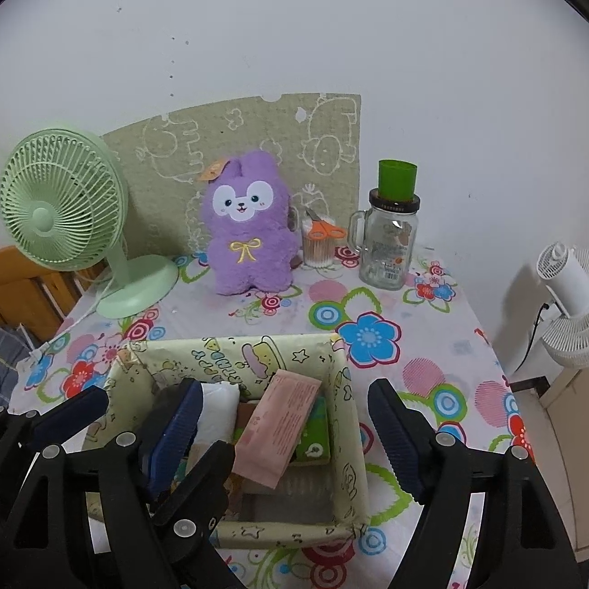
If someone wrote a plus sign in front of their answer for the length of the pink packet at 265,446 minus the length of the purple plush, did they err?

yes

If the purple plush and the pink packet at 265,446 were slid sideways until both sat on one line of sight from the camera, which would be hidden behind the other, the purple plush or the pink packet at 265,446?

the purple plush

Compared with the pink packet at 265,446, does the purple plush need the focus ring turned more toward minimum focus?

no

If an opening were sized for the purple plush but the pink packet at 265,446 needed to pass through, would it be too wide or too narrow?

too wide

